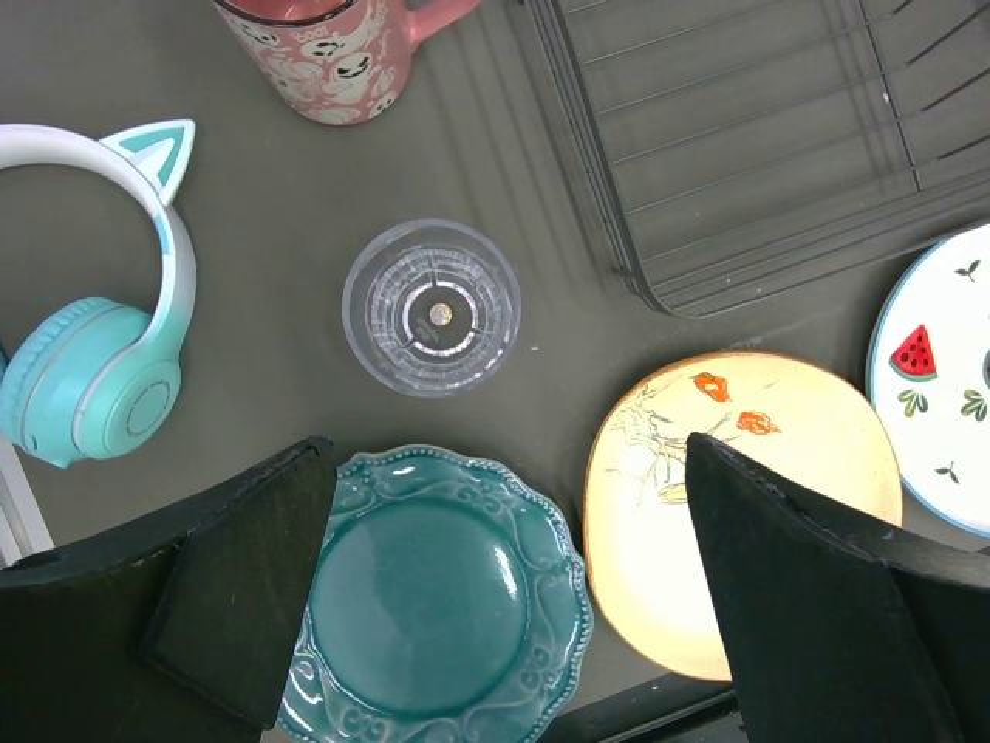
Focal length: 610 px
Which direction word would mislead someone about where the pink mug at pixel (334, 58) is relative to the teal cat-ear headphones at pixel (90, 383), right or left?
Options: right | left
left
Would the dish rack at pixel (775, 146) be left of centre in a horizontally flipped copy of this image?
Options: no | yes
yes
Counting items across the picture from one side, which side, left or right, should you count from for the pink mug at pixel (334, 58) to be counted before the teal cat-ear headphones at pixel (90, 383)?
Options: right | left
right
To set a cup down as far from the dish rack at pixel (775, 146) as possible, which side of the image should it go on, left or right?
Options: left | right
left
